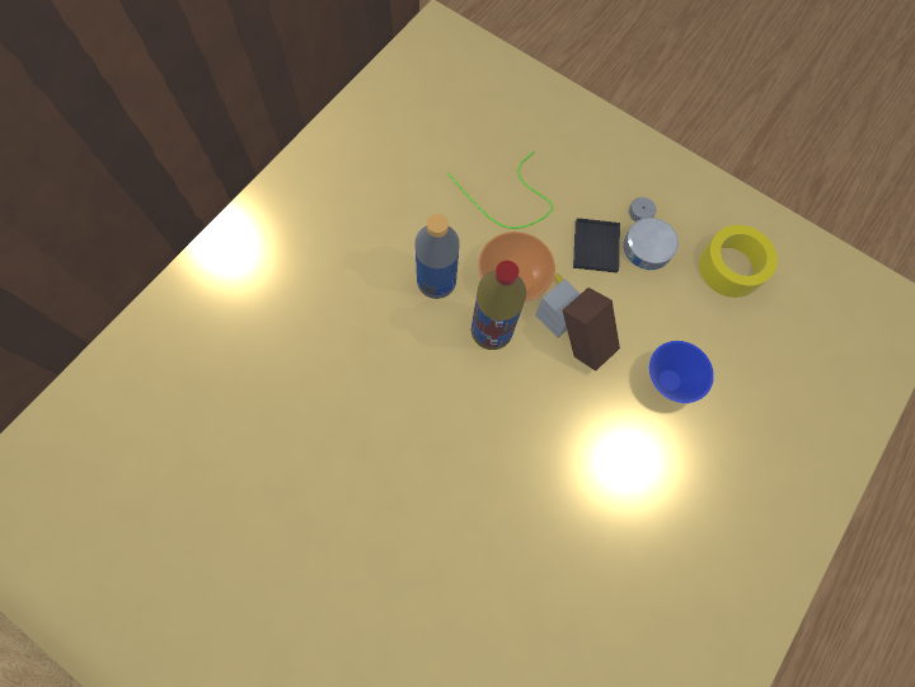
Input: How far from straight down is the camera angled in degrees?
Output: Approx. 19 deg.
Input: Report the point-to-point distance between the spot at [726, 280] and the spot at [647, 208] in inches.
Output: Approx. 7 inches.
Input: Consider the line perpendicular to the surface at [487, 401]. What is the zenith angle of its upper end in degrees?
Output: Approx. 0 deg.
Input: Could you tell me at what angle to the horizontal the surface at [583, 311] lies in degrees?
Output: Approx. 29 deg.
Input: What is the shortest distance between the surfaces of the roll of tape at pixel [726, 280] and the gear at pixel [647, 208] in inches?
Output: Approx. 4 inches.
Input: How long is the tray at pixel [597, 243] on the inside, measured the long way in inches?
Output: Approx. 3 inches.
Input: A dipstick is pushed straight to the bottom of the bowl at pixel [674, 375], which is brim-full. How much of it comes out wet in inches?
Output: Approx. 2 inches.
